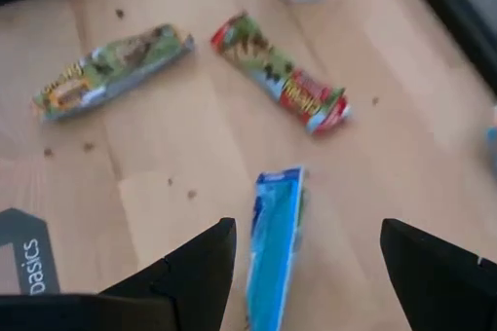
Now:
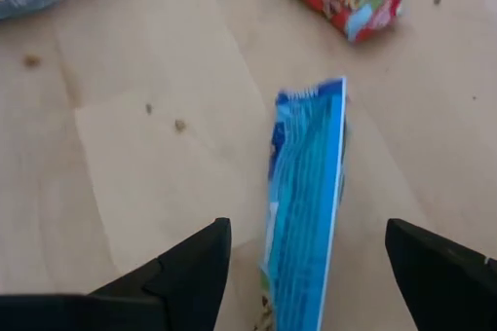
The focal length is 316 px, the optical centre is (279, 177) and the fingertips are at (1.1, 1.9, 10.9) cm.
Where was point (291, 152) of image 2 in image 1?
[265, 218]
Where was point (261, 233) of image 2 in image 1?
[244, 273]
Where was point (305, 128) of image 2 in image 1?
[274, 202]
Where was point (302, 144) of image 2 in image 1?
[272, 213]
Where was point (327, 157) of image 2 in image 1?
[288, 222]
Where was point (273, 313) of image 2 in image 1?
[250, 327]
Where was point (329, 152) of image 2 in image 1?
[289, 219]
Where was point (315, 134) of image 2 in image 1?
[280, 207]
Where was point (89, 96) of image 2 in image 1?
[128, 172]
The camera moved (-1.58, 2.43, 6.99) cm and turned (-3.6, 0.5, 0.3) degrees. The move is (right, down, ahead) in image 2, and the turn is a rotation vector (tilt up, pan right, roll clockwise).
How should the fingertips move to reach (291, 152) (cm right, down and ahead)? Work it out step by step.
Same point in image 1: (265, 218)
Lens distortion: small
With the camera's turn undone = (265, 218) rotated by (3.6, -0.5, -0.3) degrees = (262, 198)
Shift in y = 198 − 152 = 46 px
Pixels from centre = 198 − 177 = 21 px
Depth = (focal length × move down − pixels from centre × move ahead) ÷ shift = (316 × 2.43 − 21 × 6.99) ÷ 46 = (767.88 − 146.79) ÷ 46 = 621.09 ÷ 46 = 13.5 cm
Right of the camera = (x − centre x) × depth ÷ focal length = (291 − 279) × 13.5 ÷ 316 = 0.5 cm
Down from the camera = (y − centre y) × depth ÷ focal length = (152 − 177) × 13.5 ÷ 316 = -1.1 cm
Offset = (right, down, depth) − fingertips = (0.5, -1.1, 13.5) − (1.1, 1.9, 10.9) = (-0.6, -3.0, 2.6) cm
Between the fingers? no
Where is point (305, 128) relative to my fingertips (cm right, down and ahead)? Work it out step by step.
Same point in image 1: (274, 202)
Lens distortion: small
With the camera's turn undone = (274, 202) rotated by (3.6, -0.5, -0.3) degrees = (271, 182)
Shift in y = 182 − 128 = 54 px
Pixels from centre = 182 − 177 = 5 px
Depth = (focal length × move down − pixels from centre × move ahead) ÷ shift = (316 × 2.43 − 5 × 6.99) ÷ 54 = (767.88 − 34.95) ÷ 54 = 732.93 ÷ 54 = 13.6 cm
Right of the camera = (x − centre x) × depth ÷ focal length = (305 − 279) × 13.6 ÷ 316 = 1.1 cm
Down from the camera = (y − centre y) × depth ÷ focal length = (128 − 177) × 13.6 ÷ 316 = -2.1 cm
Offset = (right, down, depth) − fingertips = (1.1, -2.1, 13.6) − (1.1, 1.9, 10.9) = (0.0, -4.0, 2.7) cm
Between the fingers? no
